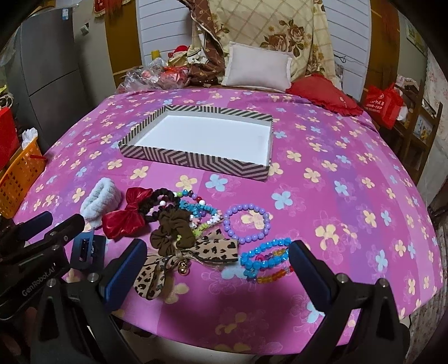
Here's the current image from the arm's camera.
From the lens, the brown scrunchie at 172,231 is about 21 centimetres away.
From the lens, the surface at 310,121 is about 48 centimetres away.
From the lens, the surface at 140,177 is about 31 centimetres away.
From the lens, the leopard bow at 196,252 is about 19 centimetres away.
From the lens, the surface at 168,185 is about 30 centimetres away.
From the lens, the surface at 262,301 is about 17 centimetres away.
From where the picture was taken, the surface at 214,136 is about 40 centimetres away.
